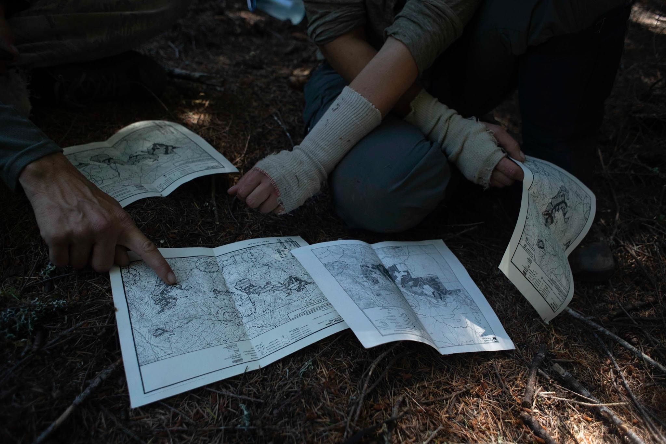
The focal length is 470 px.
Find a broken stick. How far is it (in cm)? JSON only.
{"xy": [533, 377], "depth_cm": 64.9}
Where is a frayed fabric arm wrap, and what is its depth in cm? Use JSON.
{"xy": [320, 149], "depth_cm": 77.6}
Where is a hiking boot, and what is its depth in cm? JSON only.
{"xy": [99, 80], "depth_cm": 93.6}
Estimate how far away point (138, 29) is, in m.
0.920
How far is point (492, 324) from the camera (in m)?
0.710
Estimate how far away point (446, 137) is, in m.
0.811
